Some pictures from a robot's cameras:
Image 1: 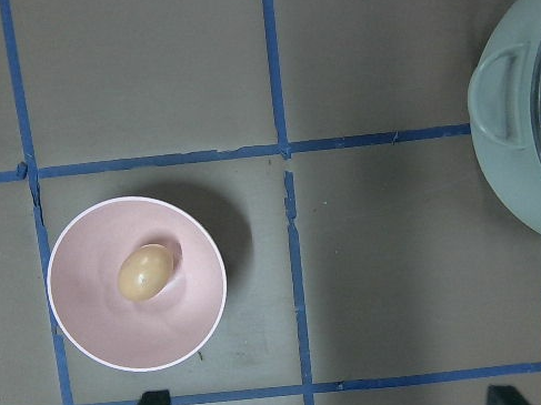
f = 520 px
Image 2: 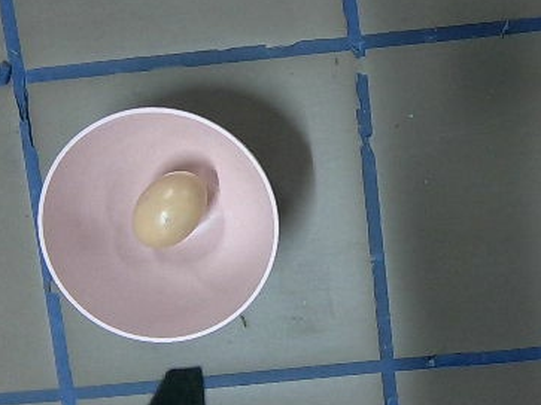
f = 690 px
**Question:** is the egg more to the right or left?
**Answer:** Left

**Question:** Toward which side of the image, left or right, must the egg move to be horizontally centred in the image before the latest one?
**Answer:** Right

